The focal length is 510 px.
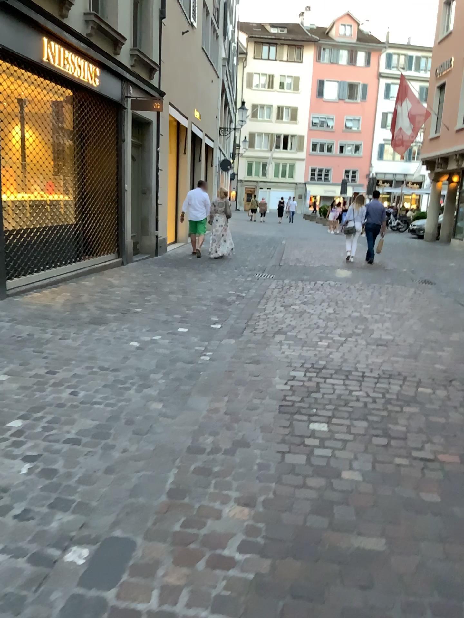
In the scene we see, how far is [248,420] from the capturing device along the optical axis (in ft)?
10.1

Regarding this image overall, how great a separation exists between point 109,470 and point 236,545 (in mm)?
794

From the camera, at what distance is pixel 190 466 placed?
252cm

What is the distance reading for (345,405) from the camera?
331cm

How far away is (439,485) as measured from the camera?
2.40m

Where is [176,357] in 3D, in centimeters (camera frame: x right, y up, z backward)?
(-45, -45, -421)

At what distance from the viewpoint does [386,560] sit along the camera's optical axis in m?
1.88

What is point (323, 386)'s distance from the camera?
365 cm

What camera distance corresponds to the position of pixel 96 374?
3662mm

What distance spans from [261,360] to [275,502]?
206 cm

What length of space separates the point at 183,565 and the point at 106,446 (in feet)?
3.24

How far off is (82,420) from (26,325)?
1.95m

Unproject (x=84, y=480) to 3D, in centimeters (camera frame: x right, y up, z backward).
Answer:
(-67, -81, -234)

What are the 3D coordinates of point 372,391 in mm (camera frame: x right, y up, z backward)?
(980, -618, -3570)

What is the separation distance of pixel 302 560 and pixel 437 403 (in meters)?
1.89

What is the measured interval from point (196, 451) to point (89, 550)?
2.84 ft

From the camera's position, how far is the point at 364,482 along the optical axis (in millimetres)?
2398

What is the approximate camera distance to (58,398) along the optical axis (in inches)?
126
